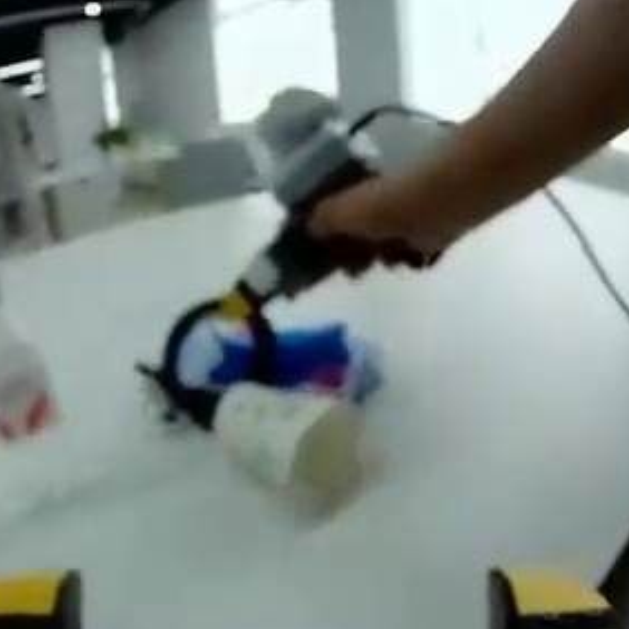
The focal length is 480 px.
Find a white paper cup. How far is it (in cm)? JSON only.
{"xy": [295, 440], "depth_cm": 28.1}
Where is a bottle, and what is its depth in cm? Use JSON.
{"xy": [7, 378], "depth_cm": 26.7}
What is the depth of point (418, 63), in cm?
246.8
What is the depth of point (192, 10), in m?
3.976
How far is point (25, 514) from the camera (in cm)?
31.0
